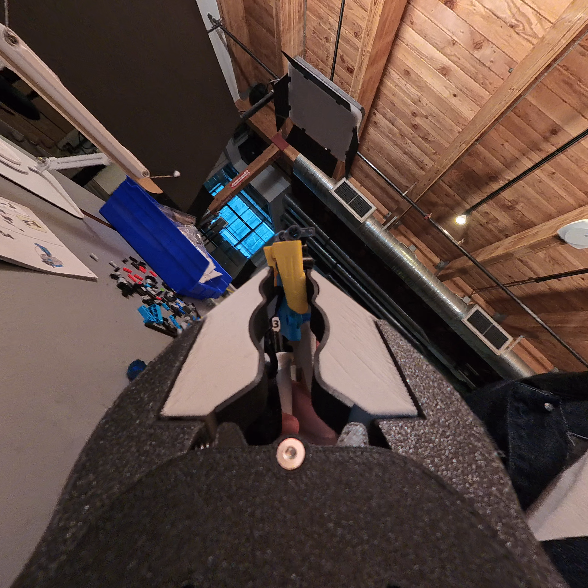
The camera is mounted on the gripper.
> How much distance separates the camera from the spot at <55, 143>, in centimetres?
296.4 cm
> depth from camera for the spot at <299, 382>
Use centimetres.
21.6 cm
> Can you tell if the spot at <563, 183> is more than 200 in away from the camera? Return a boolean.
false
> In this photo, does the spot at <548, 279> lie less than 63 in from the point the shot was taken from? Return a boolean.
false
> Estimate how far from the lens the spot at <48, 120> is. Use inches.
106.4 in
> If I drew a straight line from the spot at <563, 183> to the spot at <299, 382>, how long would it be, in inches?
131.0 in
